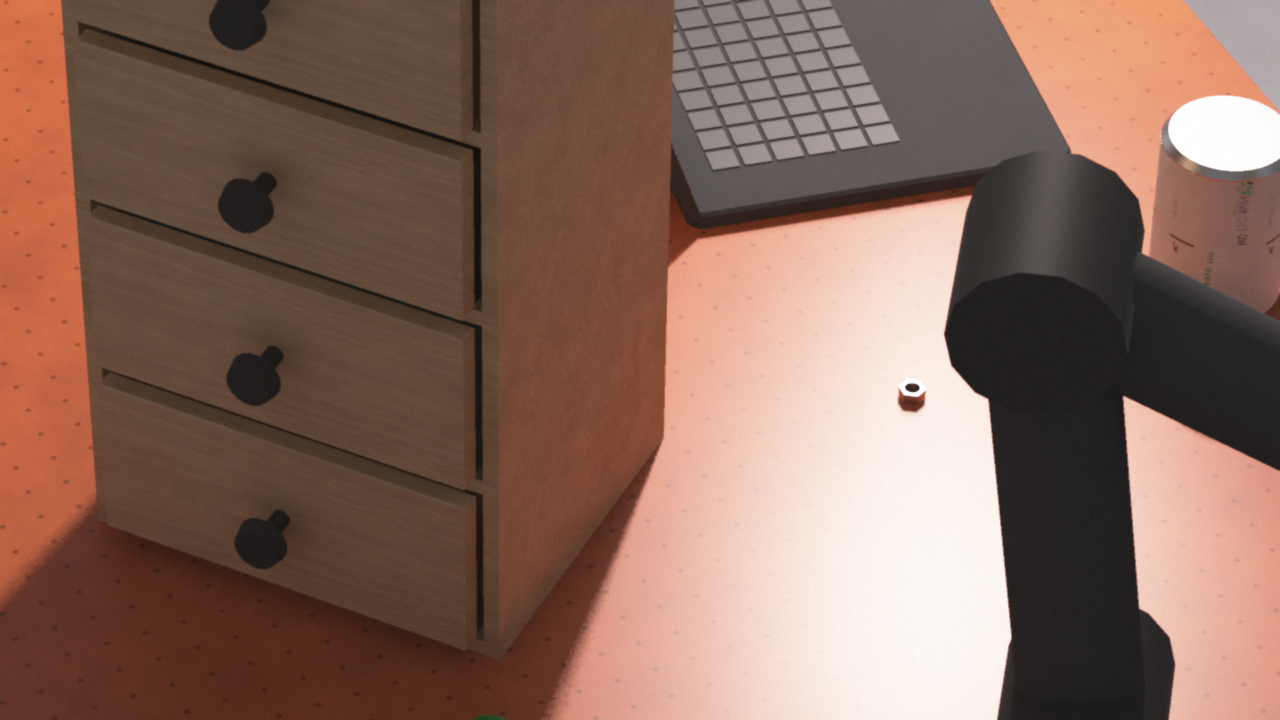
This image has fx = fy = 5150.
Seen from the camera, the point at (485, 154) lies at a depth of 7.9 feet.
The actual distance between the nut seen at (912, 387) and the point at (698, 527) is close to 0.5 feet.
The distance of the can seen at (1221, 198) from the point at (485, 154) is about 1.7 feet.
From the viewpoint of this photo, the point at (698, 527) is 8.9 feet away.
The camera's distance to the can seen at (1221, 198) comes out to 9.1 feet.
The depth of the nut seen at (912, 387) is 9.2 feet.
